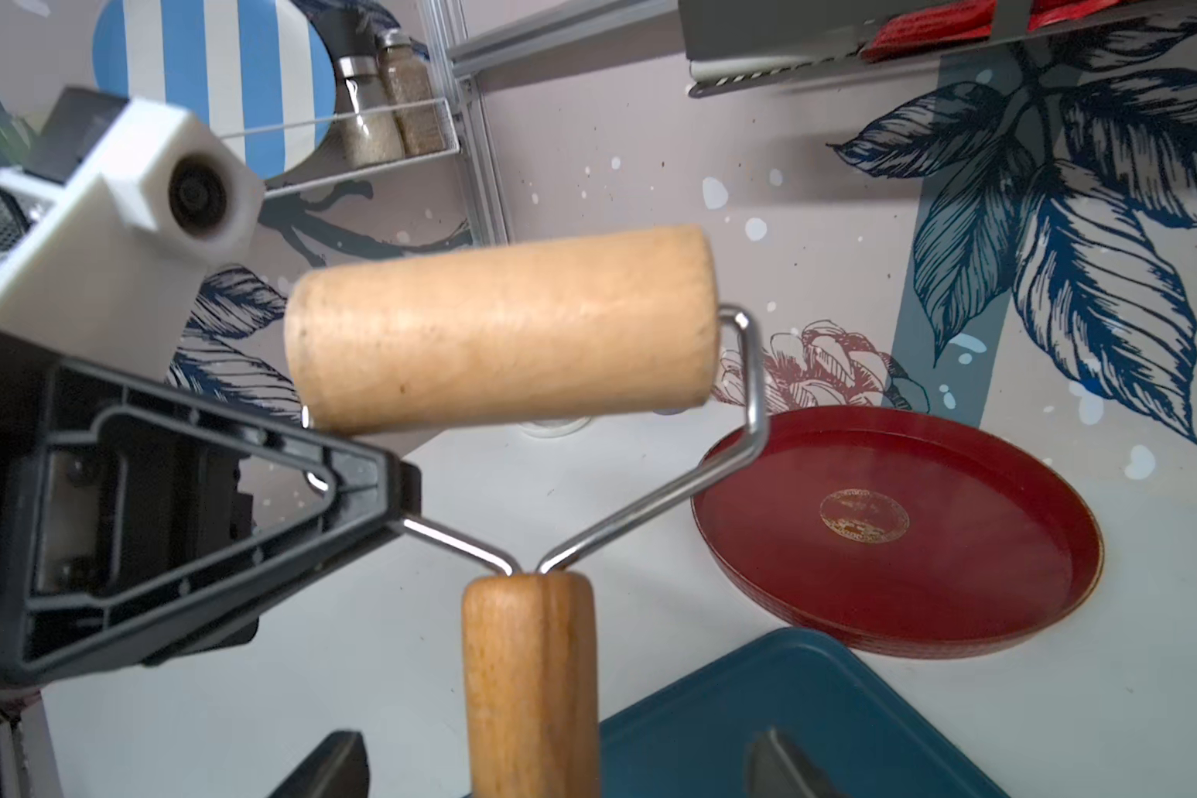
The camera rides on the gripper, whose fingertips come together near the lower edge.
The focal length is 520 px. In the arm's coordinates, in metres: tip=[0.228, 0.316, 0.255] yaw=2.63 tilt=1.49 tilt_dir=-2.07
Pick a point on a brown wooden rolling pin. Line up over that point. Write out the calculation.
Brown wooden rolling pin: pixel (577, 327)
Going straight down, the gripper lands at: (564, 774)
Gap right in the image ≈ 0.012 m
Gap up in the image ≈ 0.049 m
Image right, in the arm's axes = (cos(yaw), sin(yaw)) = (cos(2.63), sin(2.63)) = (-0.872, 0.490)
Image up, in the arm's axes = (-sin(yaw), cos(yaw)) = (-0.490, -0.872)
Move = gap right × image right + gap up × image up = 0.012 × (-0.872, 0.490) + 0.049 × (-0.490, -0.872) = (-0.034, -0.037) m
Target = tip + move = (0.228, 0.316) + (-0.034, -0.037) = (0.194, 0.279) m
Length of the move = √((-0.034)² + (-0.037)²) = 0.050 m
Lined up already (within 0.02 m)? 0.050 ≥ 0.02, so no
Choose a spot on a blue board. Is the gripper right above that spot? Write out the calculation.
Blue board: pixel (794, 682)
Going straight down, the gripper lands at: (564, 774)
Gap right in the image ≈ 0.129 m
Gap up in the image ≈ 0.178 m
Image right, in the arm's axes = (cos(yaw), sin(yaw)) = (cos(2.63), sin(2.63)) = (-0.872, 0.490)
Image up, in the arm's axes = (-sin(yaw), cos(yaw)) = (-0.490, -0.872)
Move = gap right × image right + gap up × image up = 0.129 × (-0.872, 0.490) + 0.178 × (-0.490, -0.872) = (-0.200, -0.092) m
Target = tip + move = (0.228, 0.316) + (-0.200, -0.092) = (0.028, 0.224) m
Length of the move = √((-0.200)² + (-0.092)²) = 0.220 m
Lined up (within 0.02 m)? 0.220 ≥ 0.02, so no
